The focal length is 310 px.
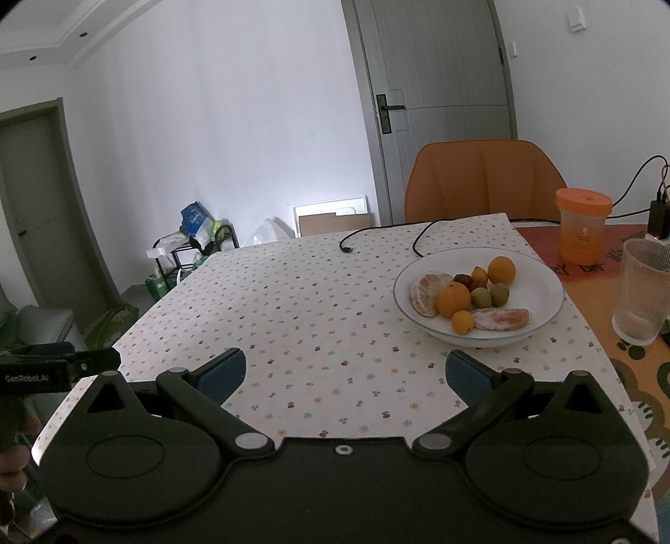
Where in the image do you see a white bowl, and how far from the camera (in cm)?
(539,289), 32.8 cm

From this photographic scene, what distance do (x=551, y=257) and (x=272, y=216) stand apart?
5.796ft

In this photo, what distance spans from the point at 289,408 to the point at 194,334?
226mm

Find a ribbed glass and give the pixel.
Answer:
(640, 293)

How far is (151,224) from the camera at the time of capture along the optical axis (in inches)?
83.75

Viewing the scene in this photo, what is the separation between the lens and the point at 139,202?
2.050 meters

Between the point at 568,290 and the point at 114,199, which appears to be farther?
the point at 114,199

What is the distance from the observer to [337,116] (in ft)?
5.331

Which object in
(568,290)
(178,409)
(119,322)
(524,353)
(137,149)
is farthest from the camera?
(119,322)

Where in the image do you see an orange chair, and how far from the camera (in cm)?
(482,180), 77.6 cm

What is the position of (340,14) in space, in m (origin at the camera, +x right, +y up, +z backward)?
(-0.023, 1.506, -1.318)

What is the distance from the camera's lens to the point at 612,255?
396 millimetres

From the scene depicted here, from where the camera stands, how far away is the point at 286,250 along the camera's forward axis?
0.653 m

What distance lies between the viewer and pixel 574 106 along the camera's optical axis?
0.814 m

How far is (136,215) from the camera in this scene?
6.911ft

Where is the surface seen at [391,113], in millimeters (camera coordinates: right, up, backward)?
(261, 914, -1558)

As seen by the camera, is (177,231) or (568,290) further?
(177,231)

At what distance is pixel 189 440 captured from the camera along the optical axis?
51 mm

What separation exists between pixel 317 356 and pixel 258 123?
1773 mm

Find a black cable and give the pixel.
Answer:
[370, 228]

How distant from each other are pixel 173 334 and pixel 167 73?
83.49 inches

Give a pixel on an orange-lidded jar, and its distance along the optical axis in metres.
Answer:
(582, 226), 0.367 metres
